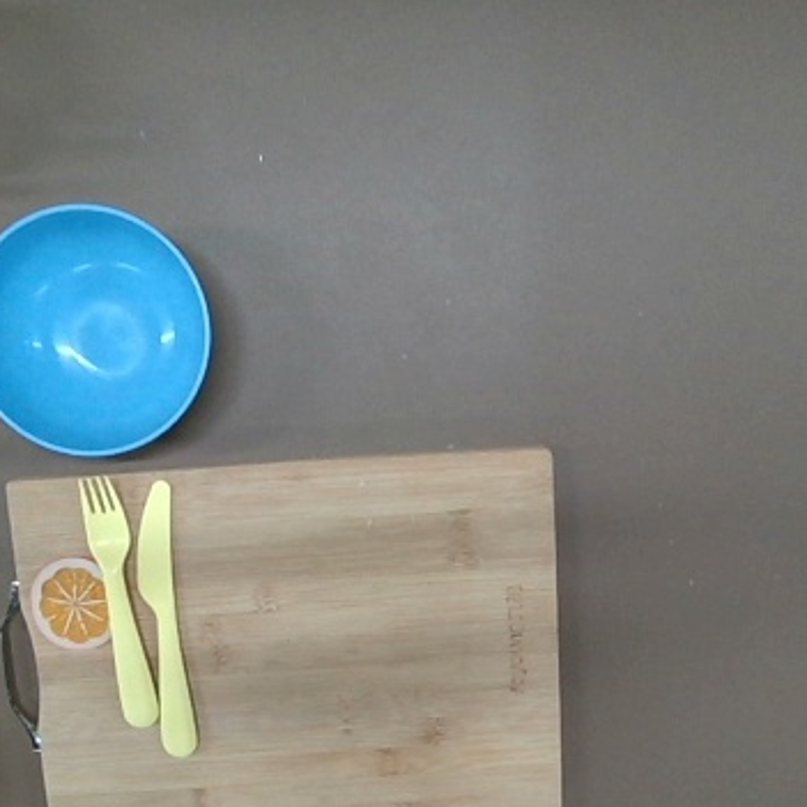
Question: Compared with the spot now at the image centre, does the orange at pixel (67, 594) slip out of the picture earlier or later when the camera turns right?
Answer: earlier

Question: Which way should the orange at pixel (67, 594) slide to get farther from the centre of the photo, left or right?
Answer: left

